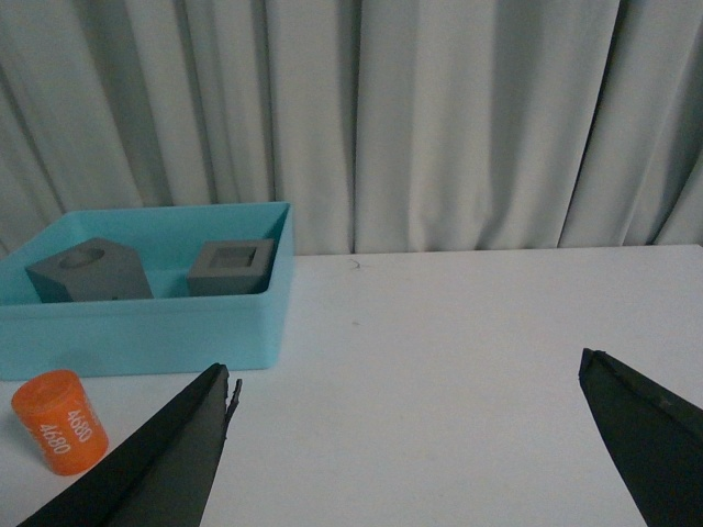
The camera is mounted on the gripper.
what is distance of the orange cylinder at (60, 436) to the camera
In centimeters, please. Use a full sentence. The range from the camera to the orange cylinder at (60, 436) is 35.2 cm.
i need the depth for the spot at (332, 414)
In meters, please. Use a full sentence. Measured from the camera, the spot at (332, 414) is 0.428 m away.
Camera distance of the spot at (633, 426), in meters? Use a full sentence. The z-distance from the camera to the spot at (633, 426) is 0.084 m.
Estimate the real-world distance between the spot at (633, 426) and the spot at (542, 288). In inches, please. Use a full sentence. The vector from the spot at (633, 426) to the spot at (542, 288) has a length of 22.3 in.
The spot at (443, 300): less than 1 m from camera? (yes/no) Yes
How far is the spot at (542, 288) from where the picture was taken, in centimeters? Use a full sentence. The camera sees the spot at (542, 288) at a depth of 61.0 cm.
